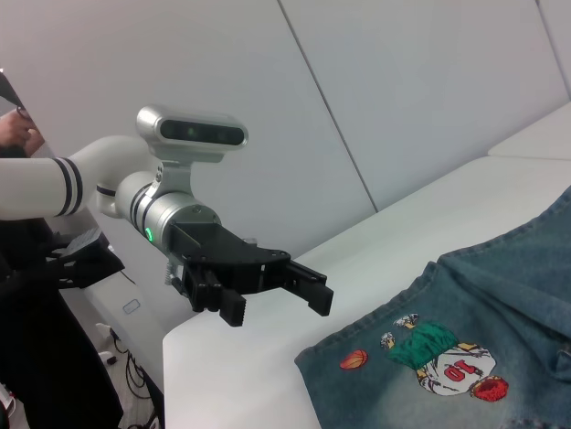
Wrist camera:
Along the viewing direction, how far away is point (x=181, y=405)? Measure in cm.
Around 62.3 centimetres
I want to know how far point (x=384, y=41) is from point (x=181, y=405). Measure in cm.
Around 60.8 centimetres
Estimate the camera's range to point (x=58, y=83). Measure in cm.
Around 78.6 centimetres
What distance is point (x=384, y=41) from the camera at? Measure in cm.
Around 87.2 centimetres
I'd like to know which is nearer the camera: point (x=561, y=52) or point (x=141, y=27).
Point (x=141, y=27)
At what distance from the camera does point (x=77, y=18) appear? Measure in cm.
Around 77.5 centimetres
